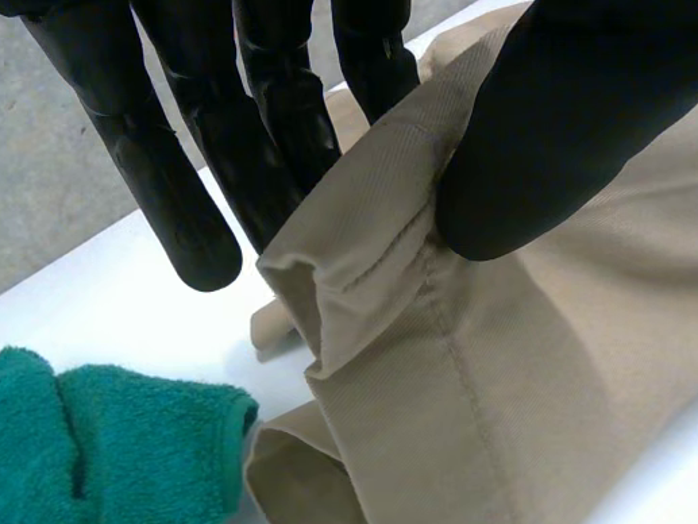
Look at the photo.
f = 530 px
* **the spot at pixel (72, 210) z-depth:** 23.0 inches
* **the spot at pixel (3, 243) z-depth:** 22.1 inches
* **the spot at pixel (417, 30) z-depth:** 28.6 inches
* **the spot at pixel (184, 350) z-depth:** 13.0 inches
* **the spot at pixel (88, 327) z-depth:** 16.2 inches
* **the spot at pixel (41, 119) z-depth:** 21.5 inches
